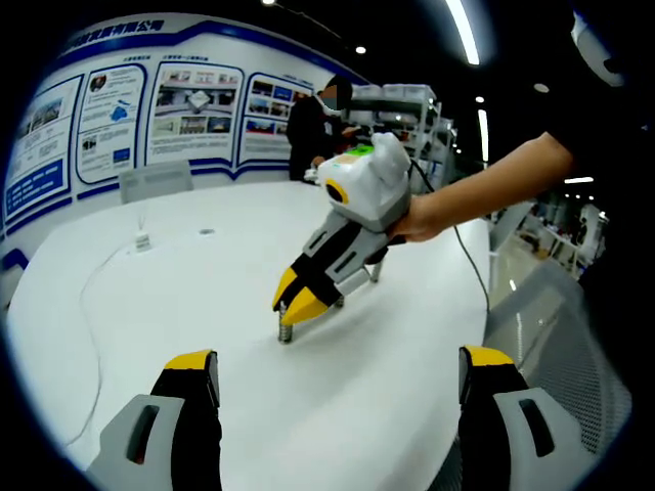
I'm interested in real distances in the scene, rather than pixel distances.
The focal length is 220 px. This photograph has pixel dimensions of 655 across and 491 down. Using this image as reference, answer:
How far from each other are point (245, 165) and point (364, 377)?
8.147 ft

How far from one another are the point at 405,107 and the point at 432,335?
9.274 feet

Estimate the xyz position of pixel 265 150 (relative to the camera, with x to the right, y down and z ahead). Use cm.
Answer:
(-81.1, -118.5, 229.5)

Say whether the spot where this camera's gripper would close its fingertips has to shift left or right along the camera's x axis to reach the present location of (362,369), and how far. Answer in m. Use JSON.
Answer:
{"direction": "right", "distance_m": 0.029}

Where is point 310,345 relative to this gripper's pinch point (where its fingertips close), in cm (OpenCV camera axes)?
(-3.1, 5.4, 12.3)

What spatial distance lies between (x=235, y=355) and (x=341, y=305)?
0.166 metres

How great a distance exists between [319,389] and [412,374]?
0.358 ft

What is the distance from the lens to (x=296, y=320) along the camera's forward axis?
8.02 inches

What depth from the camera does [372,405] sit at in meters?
0.173

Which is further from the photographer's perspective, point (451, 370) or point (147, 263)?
point (147, 263)

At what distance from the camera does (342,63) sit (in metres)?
2.413

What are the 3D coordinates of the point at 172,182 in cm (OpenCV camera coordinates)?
(-82.3, -34.7, 84.1)

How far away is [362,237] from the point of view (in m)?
0.206

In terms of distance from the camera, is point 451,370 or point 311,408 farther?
point 451,370

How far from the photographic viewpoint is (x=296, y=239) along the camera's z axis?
0.505m

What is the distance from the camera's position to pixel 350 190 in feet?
0.574

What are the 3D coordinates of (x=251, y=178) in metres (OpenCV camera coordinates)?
(-0.968, -0.846, 2.316)

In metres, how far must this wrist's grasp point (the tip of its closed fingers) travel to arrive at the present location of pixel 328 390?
0.109

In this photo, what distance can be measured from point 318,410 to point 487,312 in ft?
1.171

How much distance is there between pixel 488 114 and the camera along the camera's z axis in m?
3.021

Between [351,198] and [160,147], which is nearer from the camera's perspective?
[351,198]

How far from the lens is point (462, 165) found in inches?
166.32

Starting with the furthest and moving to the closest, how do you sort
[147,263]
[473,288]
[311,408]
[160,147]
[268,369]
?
1. [160,147]
2. [473,288]
3. [147,263]
4. [268,369]
5. [311,408]

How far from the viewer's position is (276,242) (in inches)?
18.72

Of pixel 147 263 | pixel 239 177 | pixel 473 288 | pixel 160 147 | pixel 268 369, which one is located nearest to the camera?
pixel 268 369

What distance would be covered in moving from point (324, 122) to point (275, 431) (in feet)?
5.694

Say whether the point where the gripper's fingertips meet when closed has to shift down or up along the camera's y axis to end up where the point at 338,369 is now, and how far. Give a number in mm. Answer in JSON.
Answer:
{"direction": "down", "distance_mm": 72}
